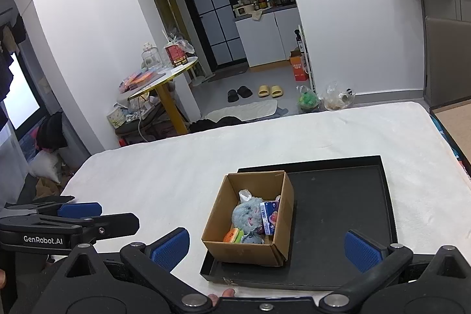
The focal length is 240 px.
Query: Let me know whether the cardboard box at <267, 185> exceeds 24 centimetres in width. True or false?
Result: False
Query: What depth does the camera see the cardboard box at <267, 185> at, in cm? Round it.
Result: 58 centimetres
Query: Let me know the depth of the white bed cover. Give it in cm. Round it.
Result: 84 centimetres
